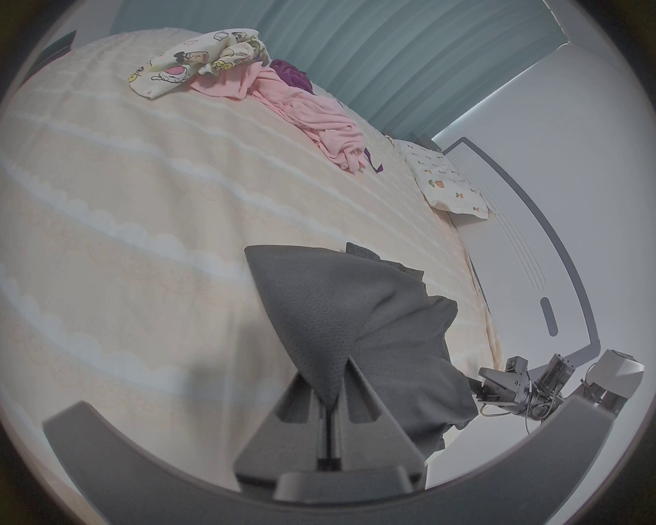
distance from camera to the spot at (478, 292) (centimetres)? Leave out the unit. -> 63.0
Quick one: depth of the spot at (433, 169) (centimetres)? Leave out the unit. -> 78.2
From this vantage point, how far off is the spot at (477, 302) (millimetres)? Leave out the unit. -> 591
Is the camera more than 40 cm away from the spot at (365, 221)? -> No
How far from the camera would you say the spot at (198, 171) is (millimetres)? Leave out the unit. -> 127
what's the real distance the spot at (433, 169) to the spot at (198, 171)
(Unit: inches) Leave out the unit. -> 40.5
